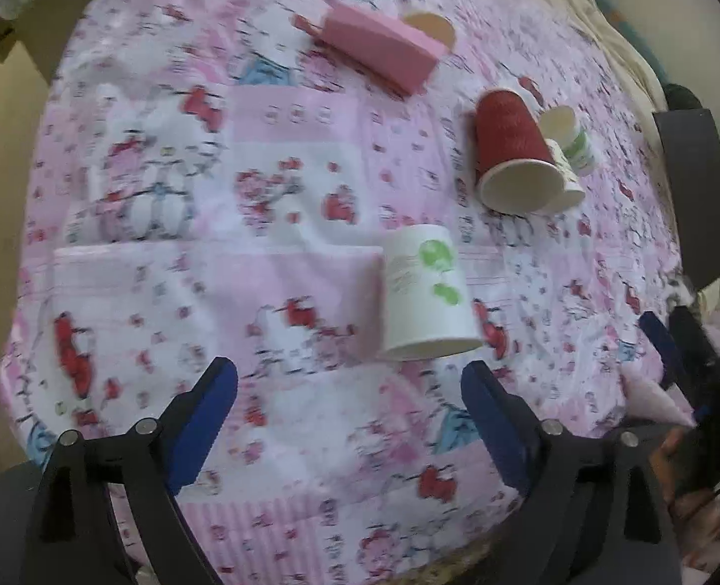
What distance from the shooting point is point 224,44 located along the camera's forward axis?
0.636 feet

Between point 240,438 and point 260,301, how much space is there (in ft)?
0.301

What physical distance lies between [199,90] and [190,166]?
7.4cm

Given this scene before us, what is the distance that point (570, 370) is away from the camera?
28.5 centimetres

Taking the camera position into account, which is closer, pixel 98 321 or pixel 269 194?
pixel 98 321

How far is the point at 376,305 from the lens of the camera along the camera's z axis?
0.748 feet

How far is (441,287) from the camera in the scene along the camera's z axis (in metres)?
0.177

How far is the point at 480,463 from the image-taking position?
0.233 meters

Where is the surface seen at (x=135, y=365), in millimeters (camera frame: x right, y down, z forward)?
(-140, 48, 153)

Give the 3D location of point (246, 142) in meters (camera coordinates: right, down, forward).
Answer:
(-0.088, -0.116, 0.207)

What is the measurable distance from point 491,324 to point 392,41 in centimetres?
27.5

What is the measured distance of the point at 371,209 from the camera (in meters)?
0.235

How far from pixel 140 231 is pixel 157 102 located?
11.2 centimetres

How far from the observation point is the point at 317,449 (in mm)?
186

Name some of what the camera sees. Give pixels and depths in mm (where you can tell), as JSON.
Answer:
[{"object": "red cup", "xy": [514, 151], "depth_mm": 220}, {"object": "dark board", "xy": [697, 183]}, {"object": "white paper cup", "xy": [424, 292], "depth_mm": 177}, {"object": "pink cup", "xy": [379, 48], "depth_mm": 222}, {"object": "pink patterned bedspread", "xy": [206, 278], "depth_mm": 183}]

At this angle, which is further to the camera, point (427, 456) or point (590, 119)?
point (590, 119)

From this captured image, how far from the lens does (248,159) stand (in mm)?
207
